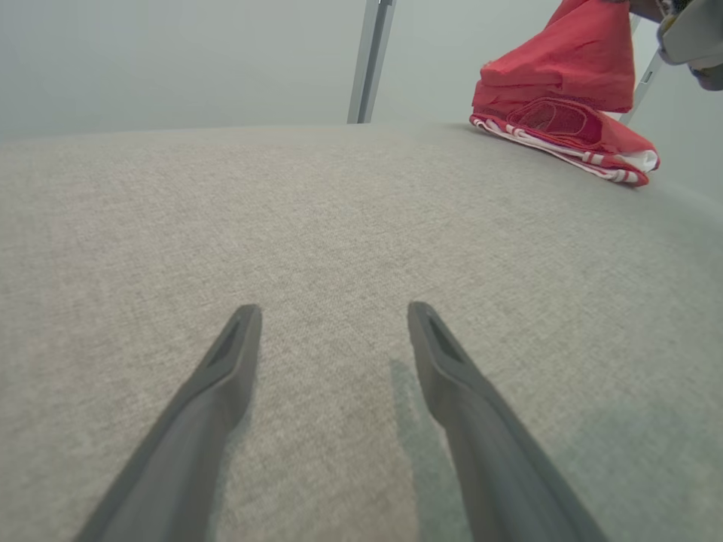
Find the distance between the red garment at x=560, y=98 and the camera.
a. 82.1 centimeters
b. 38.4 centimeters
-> b.
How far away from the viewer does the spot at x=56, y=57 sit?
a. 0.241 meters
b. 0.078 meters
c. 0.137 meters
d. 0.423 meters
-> d.
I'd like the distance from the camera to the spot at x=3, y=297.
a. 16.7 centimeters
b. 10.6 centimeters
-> b.
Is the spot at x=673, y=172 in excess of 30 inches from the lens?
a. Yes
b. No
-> a.
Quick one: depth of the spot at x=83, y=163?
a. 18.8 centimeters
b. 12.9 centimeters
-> a.
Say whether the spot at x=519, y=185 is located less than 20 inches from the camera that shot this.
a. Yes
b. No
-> a.
